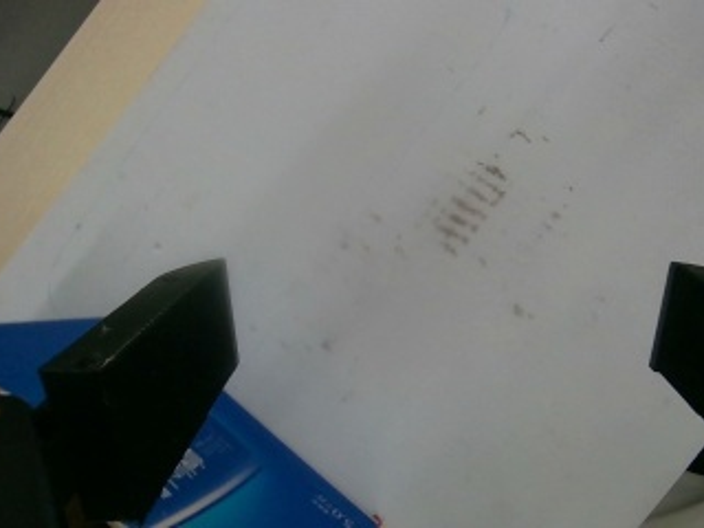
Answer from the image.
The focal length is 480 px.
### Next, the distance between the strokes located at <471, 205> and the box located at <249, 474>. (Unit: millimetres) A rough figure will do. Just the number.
237

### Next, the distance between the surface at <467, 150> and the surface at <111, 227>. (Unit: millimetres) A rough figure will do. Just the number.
286

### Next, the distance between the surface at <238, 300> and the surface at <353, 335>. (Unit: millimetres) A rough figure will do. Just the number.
93

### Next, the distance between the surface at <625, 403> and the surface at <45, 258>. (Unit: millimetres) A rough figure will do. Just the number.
462

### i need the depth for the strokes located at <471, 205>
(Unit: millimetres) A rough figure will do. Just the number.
348

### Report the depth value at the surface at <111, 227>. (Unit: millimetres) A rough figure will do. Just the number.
398

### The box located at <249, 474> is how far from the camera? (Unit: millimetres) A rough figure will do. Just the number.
310

